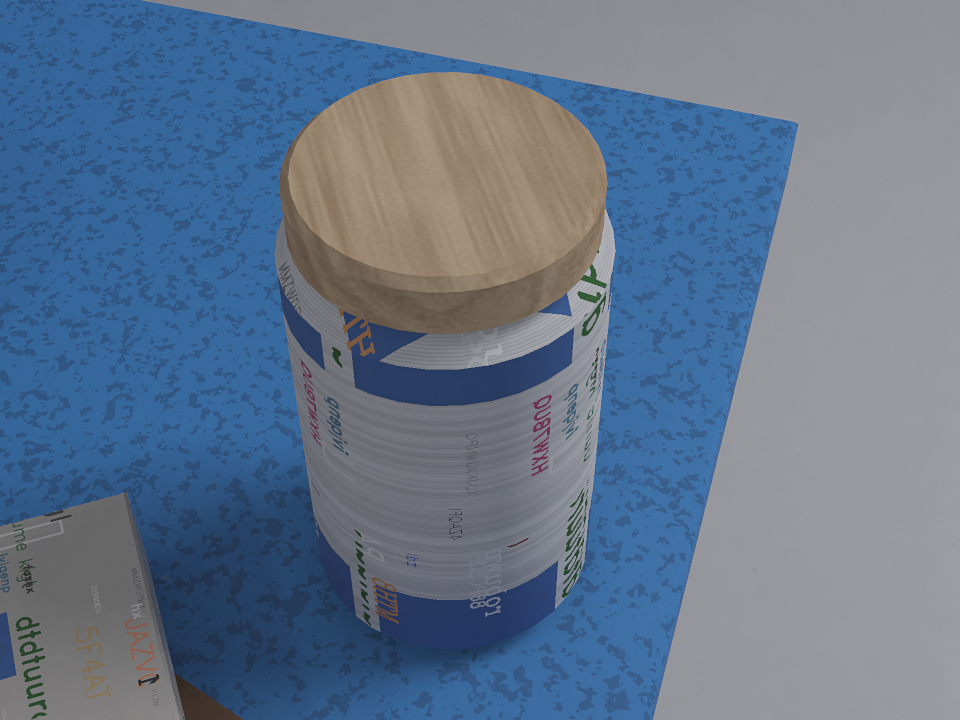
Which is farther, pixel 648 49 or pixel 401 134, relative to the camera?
pixel 648 49

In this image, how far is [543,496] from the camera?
0.314m

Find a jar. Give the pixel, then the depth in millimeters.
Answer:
(447, 349), 272 millimeters

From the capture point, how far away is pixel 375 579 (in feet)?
1.097

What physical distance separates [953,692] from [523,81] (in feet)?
2.248

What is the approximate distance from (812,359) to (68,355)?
895 millimetres

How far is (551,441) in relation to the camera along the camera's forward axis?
30.1 cm

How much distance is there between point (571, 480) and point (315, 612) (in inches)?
3.28

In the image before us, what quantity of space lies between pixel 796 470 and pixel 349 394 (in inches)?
35.60

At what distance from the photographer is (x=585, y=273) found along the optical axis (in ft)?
0.929

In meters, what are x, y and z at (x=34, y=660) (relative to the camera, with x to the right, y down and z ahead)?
(-0.099, 0.067, 0.320)

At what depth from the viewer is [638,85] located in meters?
1.467

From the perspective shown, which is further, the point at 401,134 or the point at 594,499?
the point at 594,499

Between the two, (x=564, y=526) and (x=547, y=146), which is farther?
(x=564, y=526)

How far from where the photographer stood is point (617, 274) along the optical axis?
17.39 inches

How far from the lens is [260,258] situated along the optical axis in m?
0.447

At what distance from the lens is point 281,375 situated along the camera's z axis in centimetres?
41.5

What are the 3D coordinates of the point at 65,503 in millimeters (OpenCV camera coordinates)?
(-111, 38, 385)
